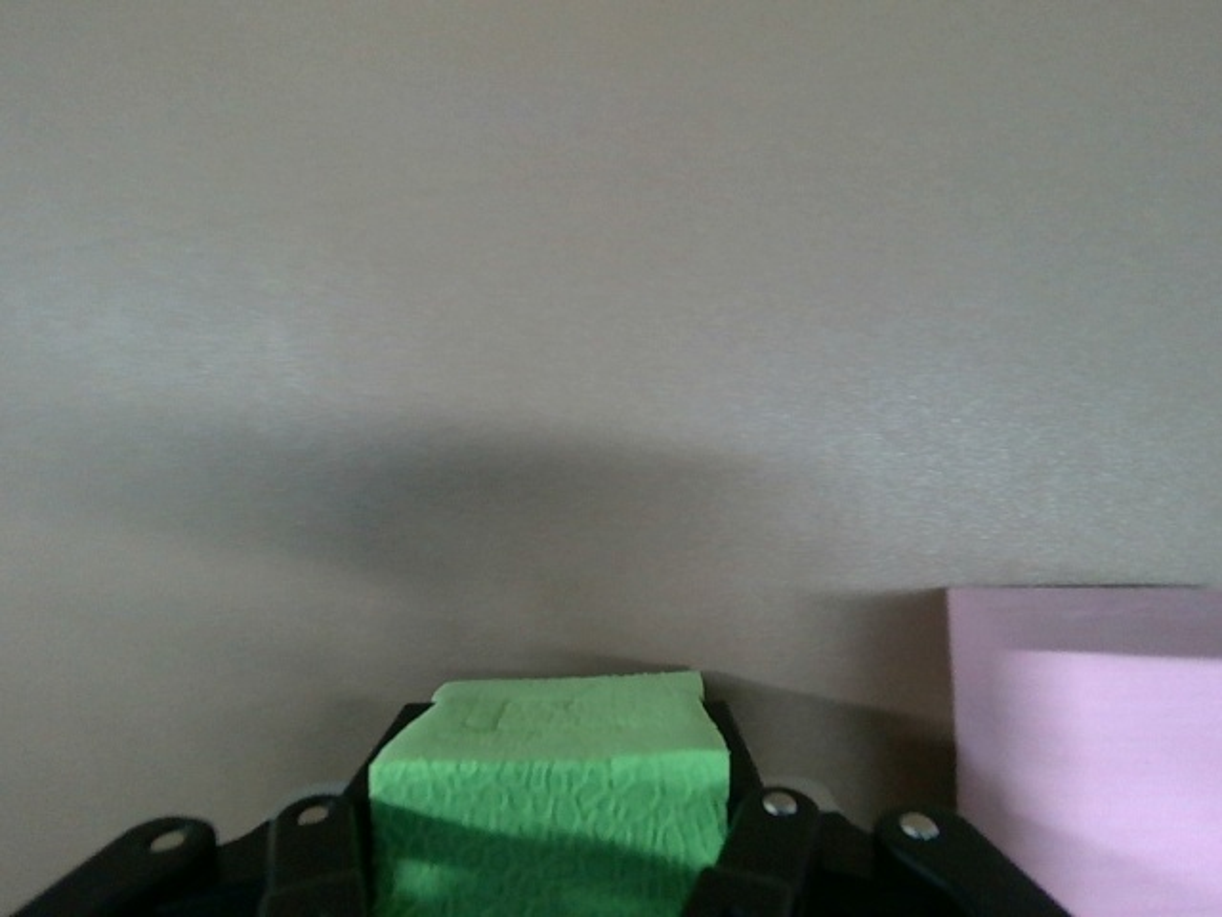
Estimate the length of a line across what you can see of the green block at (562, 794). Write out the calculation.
True span: about 5.7 cm
Edge pixels: (371, 794), (726, 794)
Apparent span = 726 - 371 = 355 px
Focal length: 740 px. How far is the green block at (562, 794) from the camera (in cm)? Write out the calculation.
Depth = focal length * true span / apparent span = 740 * 5.7 / 355 = 11.9 cm
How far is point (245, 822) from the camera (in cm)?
18.9
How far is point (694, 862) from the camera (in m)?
0.116
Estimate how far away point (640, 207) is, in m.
0.181
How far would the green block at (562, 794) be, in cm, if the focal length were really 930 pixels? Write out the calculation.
Depth = focal length * true span / apparent span = 930 * 5.7 / 355 = 14.9 cm
